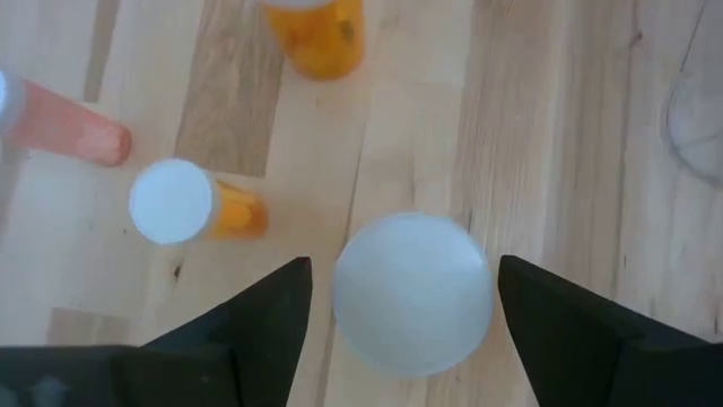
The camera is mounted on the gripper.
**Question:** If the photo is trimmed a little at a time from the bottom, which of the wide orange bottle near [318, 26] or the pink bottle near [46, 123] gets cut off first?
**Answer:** the pink bottle

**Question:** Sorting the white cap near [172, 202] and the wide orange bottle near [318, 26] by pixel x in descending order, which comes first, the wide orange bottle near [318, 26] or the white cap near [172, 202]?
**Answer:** the wide orange bottle

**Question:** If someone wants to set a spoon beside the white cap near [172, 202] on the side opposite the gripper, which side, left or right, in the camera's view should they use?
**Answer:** left

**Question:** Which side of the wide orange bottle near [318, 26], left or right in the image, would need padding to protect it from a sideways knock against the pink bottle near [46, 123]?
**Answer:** left

